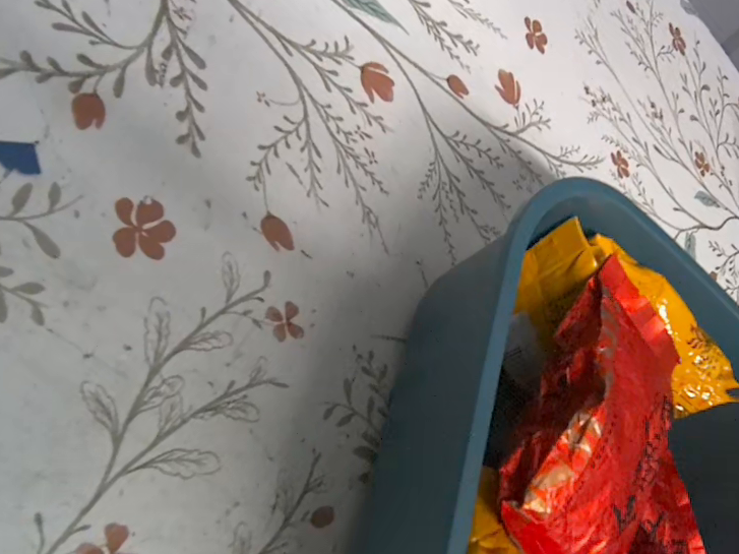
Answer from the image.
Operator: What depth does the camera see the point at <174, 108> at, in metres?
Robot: 0.208 metres.
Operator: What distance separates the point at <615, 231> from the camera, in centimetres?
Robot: 21.9 centimetres.
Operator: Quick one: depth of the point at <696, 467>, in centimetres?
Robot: 25.9 centimetres.
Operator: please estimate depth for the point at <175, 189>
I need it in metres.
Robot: 0.201 metres.
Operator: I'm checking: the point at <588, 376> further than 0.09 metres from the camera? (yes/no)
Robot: Yes.
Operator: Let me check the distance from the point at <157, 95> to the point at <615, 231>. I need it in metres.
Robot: 0.143 metres.
